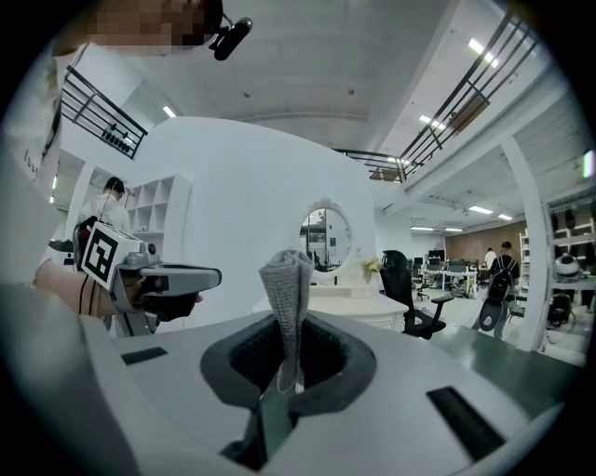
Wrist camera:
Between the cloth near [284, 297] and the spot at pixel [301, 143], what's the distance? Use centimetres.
172.9 cm

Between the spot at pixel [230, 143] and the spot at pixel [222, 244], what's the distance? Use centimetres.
124.7 cm

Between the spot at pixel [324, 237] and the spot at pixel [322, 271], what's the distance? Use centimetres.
30.8 cm

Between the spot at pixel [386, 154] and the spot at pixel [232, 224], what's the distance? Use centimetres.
434.3 cm

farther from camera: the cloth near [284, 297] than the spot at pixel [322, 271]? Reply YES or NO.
NO

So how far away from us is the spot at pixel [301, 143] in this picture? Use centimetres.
140.4 cm

